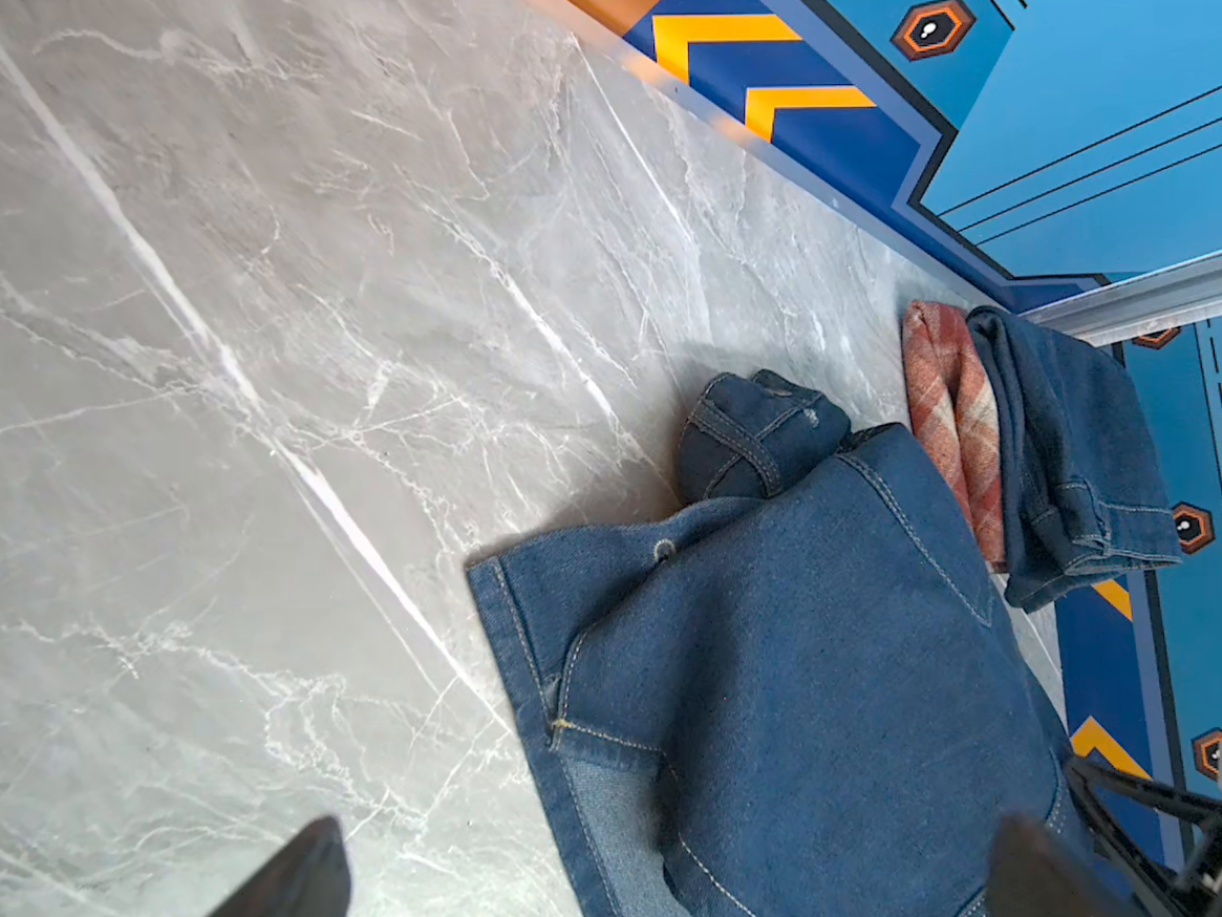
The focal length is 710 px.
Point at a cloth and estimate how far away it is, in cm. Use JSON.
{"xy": [1088, 512], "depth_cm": 51.0}
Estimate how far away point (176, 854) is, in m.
0.208
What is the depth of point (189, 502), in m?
0.223
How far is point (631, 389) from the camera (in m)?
0.358
